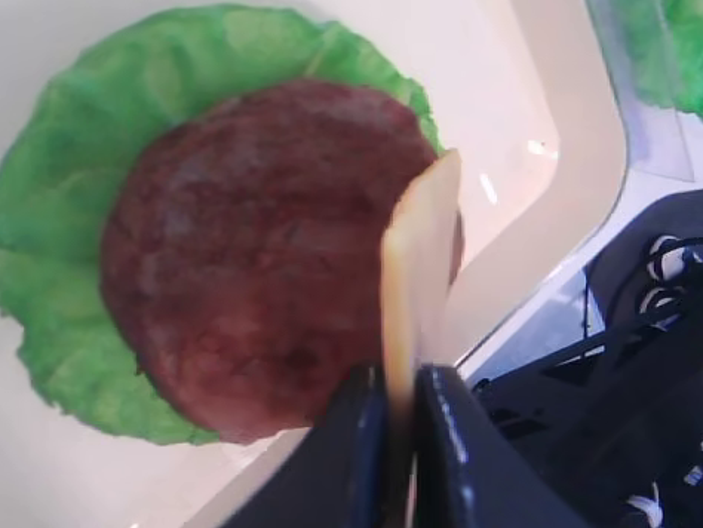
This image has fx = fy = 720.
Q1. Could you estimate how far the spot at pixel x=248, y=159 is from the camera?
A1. about 15.7 cm

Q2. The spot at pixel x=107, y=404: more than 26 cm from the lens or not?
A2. no

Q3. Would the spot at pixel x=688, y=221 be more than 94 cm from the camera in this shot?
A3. yes

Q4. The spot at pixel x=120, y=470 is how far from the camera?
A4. about 22.1 cm

